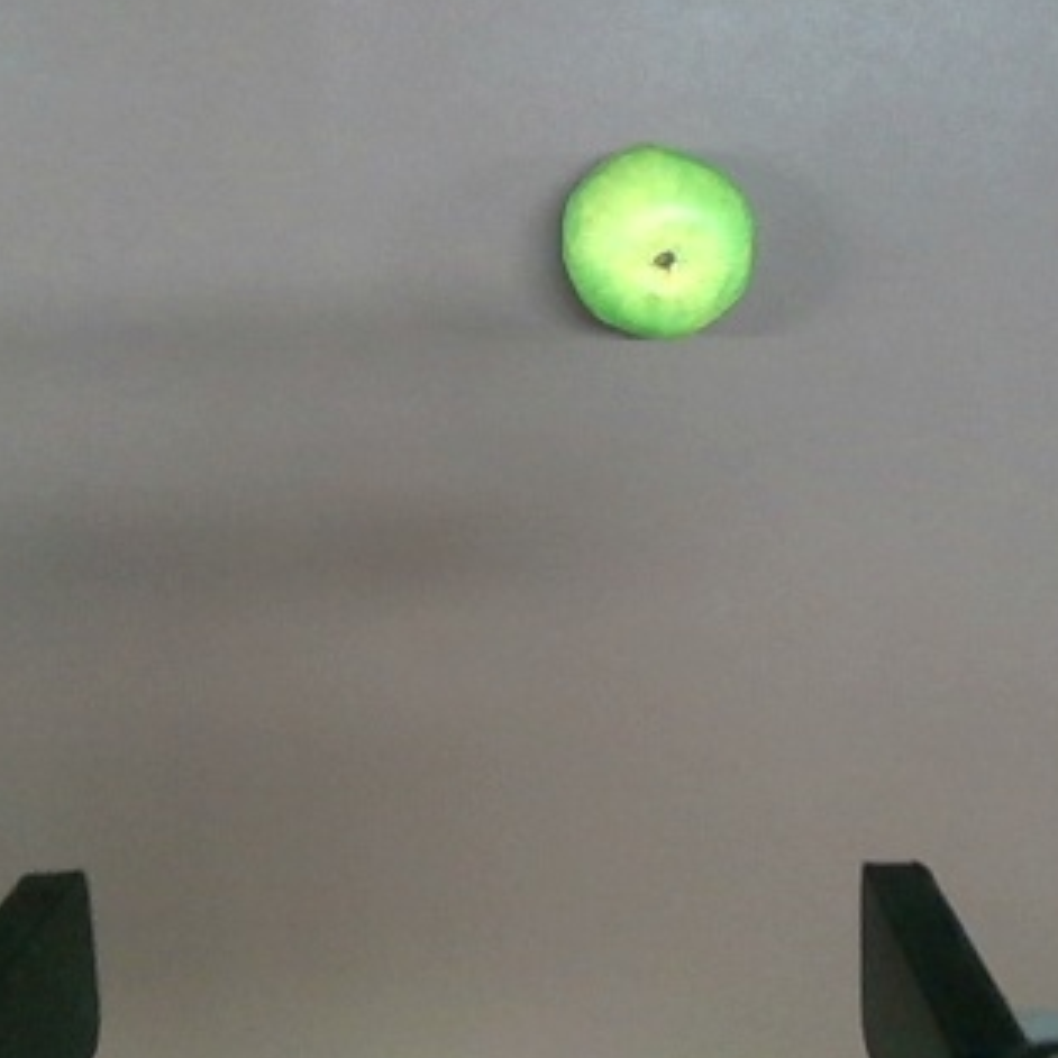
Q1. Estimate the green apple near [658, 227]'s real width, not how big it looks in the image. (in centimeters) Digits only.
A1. 7.4

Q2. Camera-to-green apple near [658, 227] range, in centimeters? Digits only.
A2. 50.3

